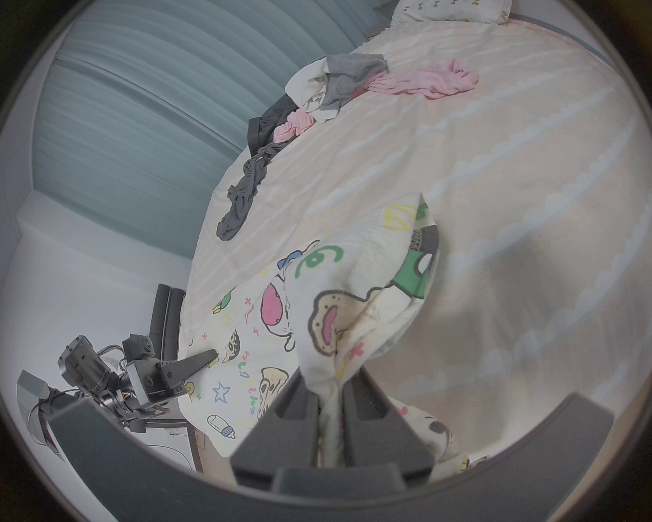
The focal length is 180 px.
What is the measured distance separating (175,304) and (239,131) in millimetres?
1961

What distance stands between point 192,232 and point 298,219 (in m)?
2.143

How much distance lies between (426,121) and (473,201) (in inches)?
5.25

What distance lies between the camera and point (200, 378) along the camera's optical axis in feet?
0.477

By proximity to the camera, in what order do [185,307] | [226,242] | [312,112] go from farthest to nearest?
[185,307] > [226,242] > [312,112]

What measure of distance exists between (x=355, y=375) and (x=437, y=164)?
0.647 ft

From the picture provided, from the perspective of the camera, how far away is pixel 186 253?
6.434 ft

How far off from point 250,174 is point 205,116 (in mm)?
1125

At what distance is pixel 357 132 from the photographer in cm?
25.5

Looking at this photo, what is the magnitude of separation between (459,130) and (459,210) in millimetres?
108

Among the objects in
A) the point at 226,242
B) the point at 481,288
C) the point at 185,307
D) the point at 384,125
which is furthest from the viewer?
the point at 185,307

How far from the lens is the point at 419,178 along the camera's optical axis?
0.158 metres

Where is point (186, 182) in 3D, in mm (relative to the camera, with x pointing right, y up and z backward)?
(-1292, 733, -1284)

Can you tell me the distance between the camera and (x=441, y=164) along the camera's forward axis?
0.477ft

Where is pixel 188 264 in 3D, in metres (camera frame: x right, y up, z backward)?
(-1.827, -0.038, -1.984)

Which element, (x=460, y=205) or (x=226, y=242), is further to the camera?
(x=226, y=242)

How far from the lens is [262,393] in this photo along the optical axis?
0.355ft

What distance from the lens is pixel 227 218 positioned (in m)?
0.446

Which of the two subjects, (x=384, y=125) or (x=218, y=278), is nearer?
(x=384, y=125)

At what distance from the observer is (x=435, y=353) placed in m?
0.109

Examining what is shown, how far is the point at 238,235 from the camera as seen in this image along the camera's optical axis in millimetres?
439

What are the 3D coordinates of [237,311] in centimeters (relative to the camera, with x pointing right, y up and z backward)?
(-9.5, -5.4, -17.6)

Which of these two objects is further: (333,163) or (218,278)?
(218,278)
